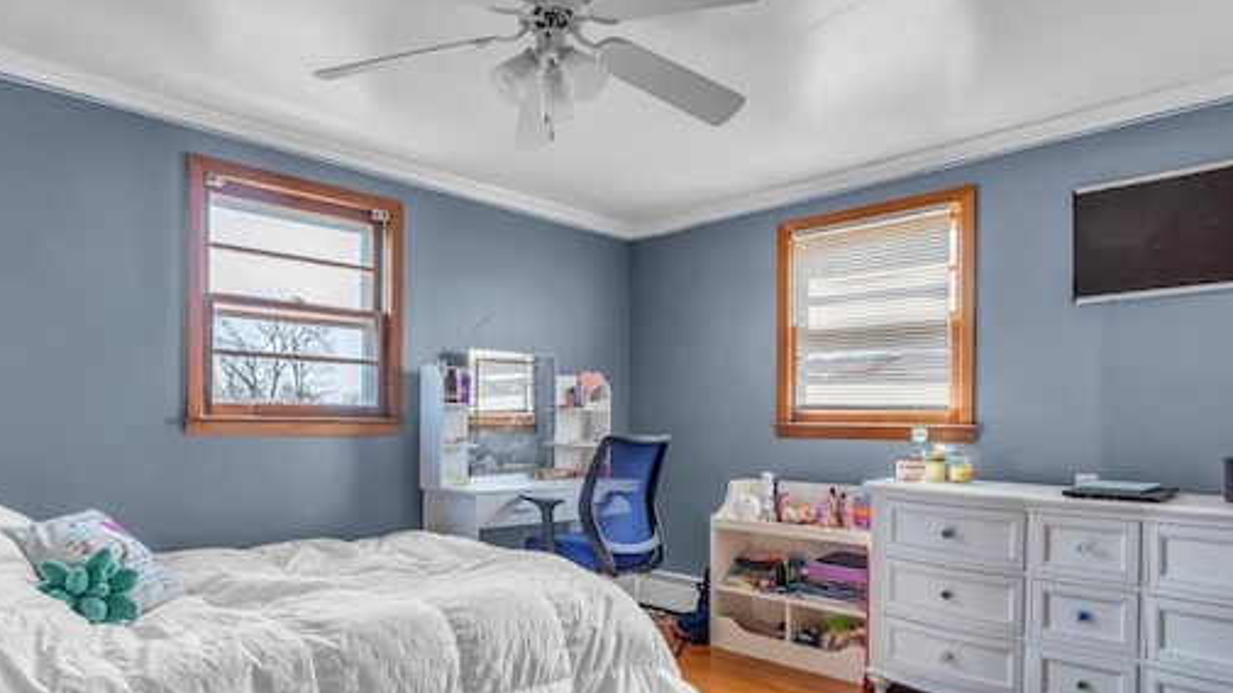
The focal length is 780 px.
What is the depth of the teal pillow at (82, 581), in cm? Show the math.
Edge pixels: (38, 586), (137, 586)
Real size ≈ 24.5 cm
Size in the image = 137 - 38 = 99 px
Distance = focal length · real size / size in the image = 780 · 24.5 / 99 = 193.0 cm
